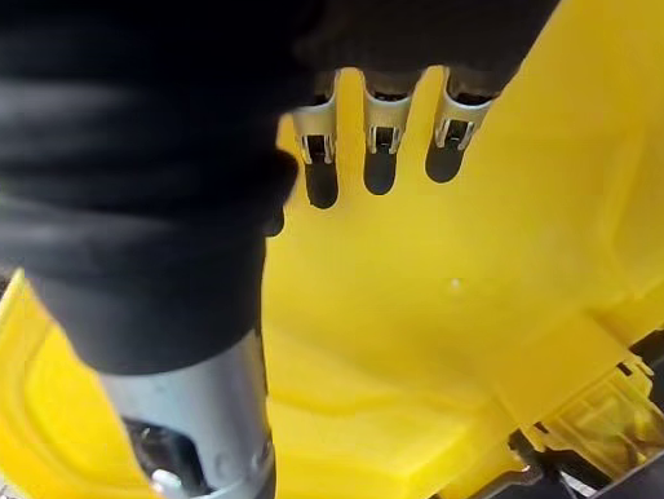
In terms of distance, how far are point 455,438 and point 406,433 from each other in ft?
0.11

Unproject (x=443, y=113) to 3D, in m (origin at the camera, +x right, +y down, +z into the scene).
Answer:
(0.037, -0.045, 0.131)

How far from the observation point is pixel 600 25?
163 mm

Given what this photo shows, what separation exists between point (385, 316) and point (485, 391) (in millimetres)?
90

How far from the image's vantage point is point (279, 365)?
204 mm

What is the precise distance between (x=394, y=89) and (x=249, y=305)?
2.75 inches

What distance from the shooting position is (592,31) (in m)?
0.16

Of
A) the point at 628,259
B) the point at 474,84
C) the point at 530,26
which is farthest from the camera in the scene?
the point at 628,259

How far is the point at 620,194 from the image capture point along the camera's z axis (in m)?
0.20

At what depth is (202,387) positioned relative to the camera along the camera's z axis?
6.7cm

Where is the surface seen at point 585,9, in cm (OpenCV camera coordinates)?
(10.2, -9.7, 16.0)

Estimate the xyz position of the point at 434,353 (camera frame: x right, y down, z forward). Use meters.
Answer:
(0.060, 0.060, 0.223)

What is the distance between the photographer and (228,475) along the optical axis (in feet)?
0.26

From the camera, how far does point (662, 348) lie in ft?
0.71

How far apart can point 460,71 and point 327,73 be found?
0.04 metres

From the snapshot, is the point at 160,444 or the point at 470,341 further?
the point at 470,341

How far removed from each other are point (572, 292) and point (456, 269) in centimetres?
7.6

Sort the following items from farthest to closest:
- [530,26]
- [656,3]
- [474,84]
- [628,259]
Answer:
[628,259] > [656,3] > [474,84] > [530,26]

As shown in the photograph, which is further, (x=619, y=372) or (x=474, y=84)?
(x=619, y=372)

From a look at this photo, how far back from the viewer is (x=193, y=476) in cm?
7.5

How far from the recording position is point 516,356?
0.23 metres

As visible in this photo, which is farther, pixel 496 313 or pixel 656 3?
pixel 496 313

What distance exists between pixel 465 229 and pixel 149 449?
165mm
